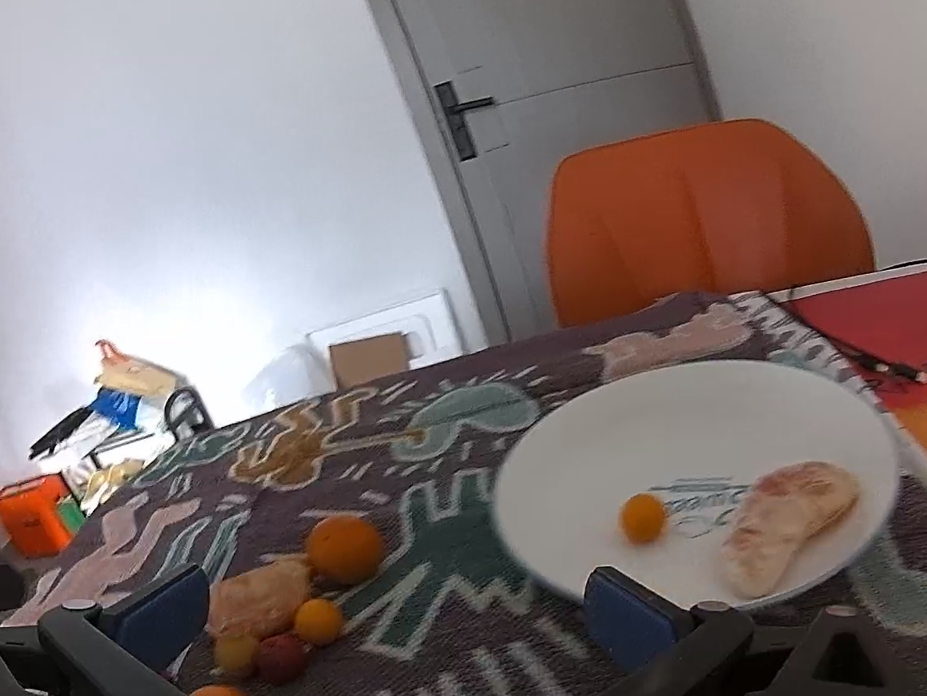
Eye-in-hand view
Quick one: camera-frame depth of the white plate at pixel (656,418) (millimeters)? Maybe 331 millimeters.
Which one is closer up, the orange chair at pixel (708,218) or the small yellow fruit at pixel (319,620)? Pretty sure it's the small yellow fruit.
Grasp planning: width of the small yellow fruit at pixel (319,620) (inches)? Something like 1.0 inches.
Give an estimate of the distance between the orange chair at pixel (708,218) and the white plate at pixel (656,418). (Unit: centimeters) Somewhere around 55.4 centimeters.
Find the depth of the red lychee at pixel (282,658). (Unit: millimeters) Close to 275 millimeters.
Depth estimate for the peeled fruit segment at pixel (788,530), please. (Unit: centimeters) 21.6 centimeters from the camera.
